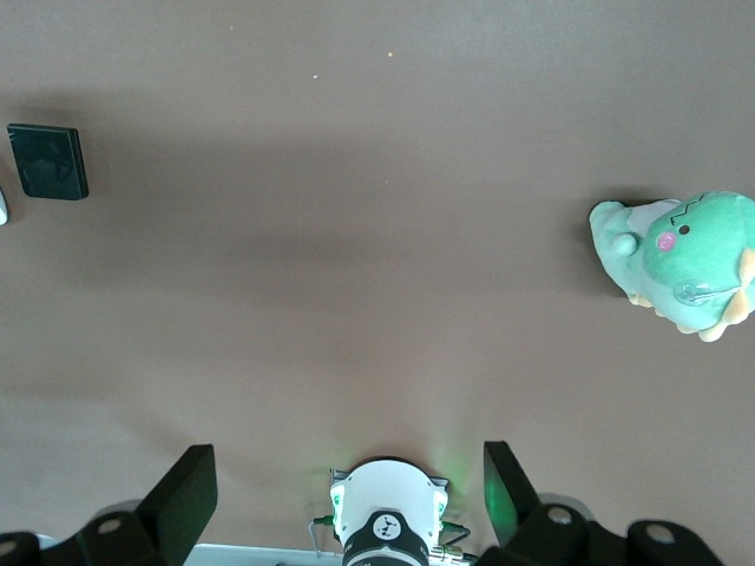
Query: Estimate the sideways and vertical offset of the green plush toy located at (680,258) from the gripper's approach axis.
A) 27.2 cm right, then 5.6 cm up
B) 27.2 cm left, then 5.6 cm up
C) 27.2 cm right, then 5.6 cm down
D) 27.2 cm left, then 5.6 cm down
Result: A
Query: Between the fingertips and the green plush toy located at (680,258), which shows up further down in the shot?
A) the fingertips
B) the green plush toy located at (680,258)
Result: A
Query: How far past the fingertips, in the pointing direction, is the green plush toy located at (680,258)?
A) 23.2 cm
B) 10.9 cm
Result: A
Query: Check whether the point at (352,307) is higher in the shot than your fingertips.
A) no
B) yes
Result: B
